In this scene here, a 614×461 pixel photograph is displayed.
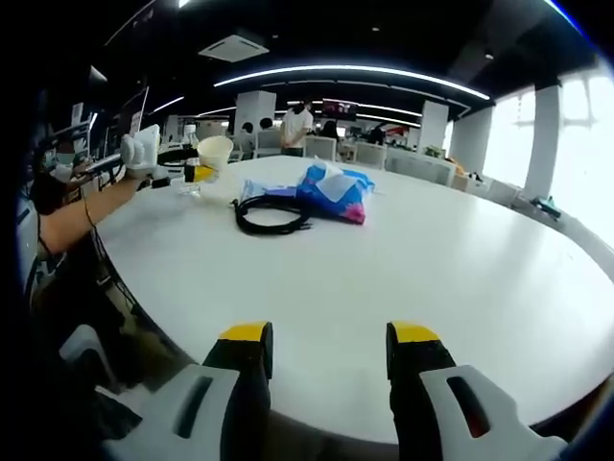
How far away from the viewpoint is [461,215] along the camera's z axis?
538mm

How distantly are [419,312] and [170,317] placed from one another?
25.7 centimetres

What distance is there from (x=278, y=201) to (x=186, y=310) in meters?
0.29

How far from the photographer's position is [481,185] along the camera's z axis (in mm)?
1805

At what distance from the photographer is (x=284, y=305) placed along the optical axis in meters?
0.19

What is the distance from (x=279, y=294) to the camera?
20.0 cm

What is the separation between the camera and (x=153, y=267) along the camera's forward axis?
0.20 meters

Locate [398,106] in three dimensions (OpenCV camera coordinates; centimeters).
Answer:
(192.7, -316.0, 406.8)

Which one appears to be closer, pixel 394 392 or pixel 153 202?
pixel 394 392

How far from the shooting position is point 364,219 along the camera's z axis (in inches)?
14.97

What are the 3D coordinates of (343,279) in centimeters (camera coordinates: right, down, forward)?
(2.7, 5.5, 23.2)

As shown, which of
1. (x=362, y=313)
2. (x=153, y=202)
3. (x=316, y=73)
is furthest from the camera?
(x=316, y=73)

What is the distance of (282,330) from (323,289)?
70 mm

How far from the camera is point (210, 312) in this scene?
0.534 feet

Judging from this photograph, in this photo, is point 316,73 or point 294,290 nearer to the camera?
point 294,290

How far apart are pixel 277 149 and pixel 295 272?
2536 mm

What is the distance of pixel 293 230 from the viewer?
12.85 inches

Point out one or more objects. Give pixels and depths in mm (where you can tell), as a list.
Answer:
- round white table (433,279): 243 mm
- cable (271,216)
- cup (216,153): 366 mm
